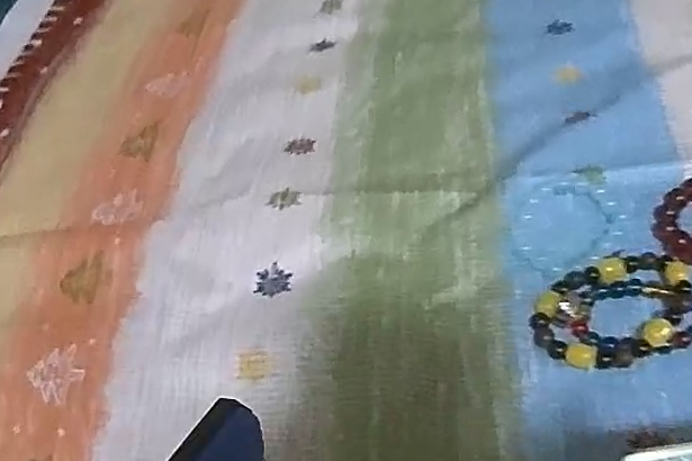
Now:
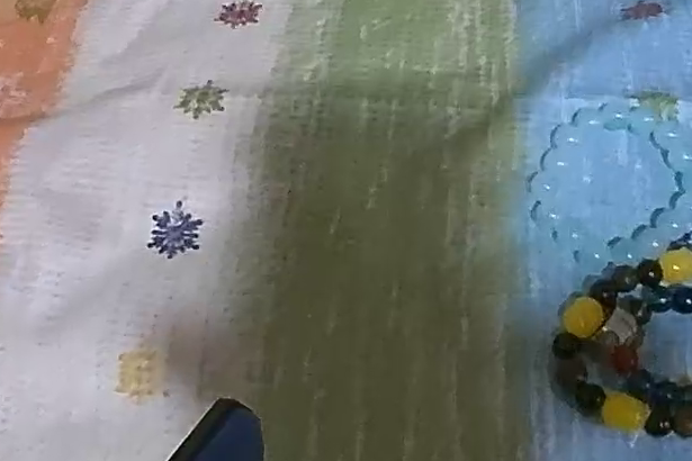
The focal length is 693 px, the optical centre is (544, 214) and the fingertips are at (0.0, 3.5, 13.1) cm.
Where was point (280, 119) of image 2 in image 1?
[340, 208]
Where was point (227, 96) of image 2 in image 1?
[302, 195]
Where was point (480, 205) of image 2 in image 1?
[478, 248]
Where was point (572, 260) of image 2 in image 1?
[541, 274]
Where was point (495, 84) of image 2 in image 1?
[483, 176]
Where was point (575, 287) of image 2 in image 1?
[544, 288]
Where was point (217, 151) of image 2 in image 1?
[298, 230]
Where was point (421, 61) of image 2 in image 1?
[431, 166]
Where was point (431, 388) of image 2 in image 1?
[453, 355]
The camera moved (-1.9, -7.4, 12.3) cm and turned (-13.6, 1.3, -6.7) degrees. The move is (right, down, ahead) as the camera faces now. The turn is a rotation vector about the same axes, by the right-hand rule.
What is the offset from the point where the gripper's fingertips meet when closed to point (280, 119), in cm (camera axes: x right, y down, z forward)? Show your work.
Match in image 1: (340, 208)
Lens distortion: large, but it has little effect on this depth
With the camera's turn undone = (340, 208) rotated by (13.6, -1.3, 6.7) degrees = (327, 13)
Shift in y = 13 - 119 = -106 px
Pixels from centre = 13 - 214 = -201 px
Depth = (focal length · move down - pixels from centre · move ahead) / shift = (693 · (-7.4) - (-201) · 12.3) / (-106) = (-5128.2 - (-2472.3)) / (-106) = -2655.9 / (-106) = 25.1 cm
Right of the camera ≈ -10.1 cm
Down from the camera ≈ -3.6 cm
From the fingertips = (right, down, depth) - fingertips = (-10.1, -3.6, 25.1) - (0.0, 3.5, 13.1) = (-10.1, -7.1, 12.0) cm
Would the fingertips close on that exact spot? no
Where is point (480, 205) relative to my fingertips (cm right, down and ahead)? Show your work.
Match in image 1: (478, 248)
Lens distortion: small
With the camera's turn undone = (478, 248) rotated by (13.6, -1.3, 6.7) degrees = (467, 73)
Shift in y = 73 - 205 = -132 px
Pixels from centre = 73 - 214 = -141 px
Depth = (focal length · move down - pixels from centre · move ahead) / shift = (693 · (-7.4) - (-141) · 12.3) / (-132) = (-5128.2 - (-1734.3)) / (-132) = -3393.9 / (-132) = 25.7 cm
Right of the camera = (x - centre x) · depth / focal length = (480 - 544) · 25.7 / 693 = -2.4 cm
Down from the camera = (y - centre y) · depth / focal length = (205 - 214) · 25.7 / 693 = -0.3 cm
From the fingertips = (right, down, depth) - fingertips = (-2.4, -0.3, 25.7) - (0.0, 3.5, 13.1) = (-2.4, -3.8, 12.6) cm
Would the fingertips close on that exact spot? no
